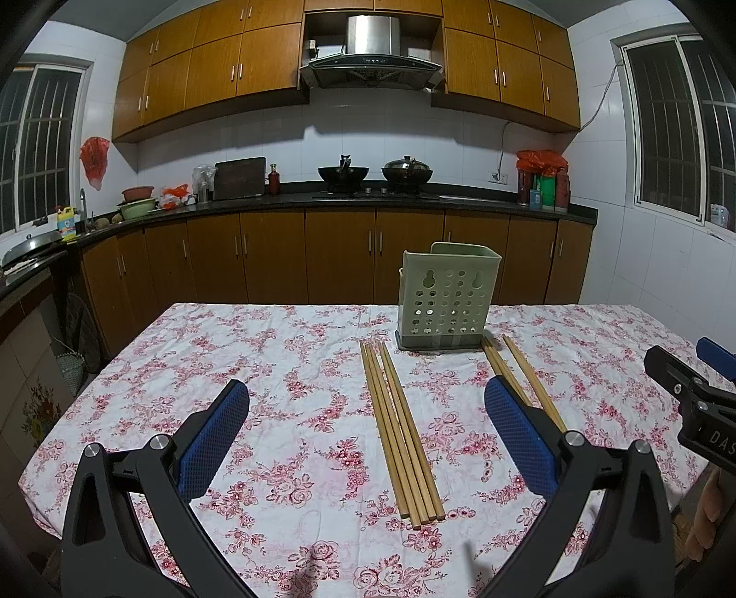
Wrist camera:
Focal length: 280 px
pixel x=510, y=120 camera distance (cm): 170.1
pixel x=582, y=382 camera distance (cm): 30.9
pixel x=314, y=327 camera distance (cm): 45.9
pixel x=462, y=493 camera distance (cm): 19.1
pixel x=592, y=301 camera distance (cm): 156.5
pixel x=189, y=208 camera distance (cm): 160.9
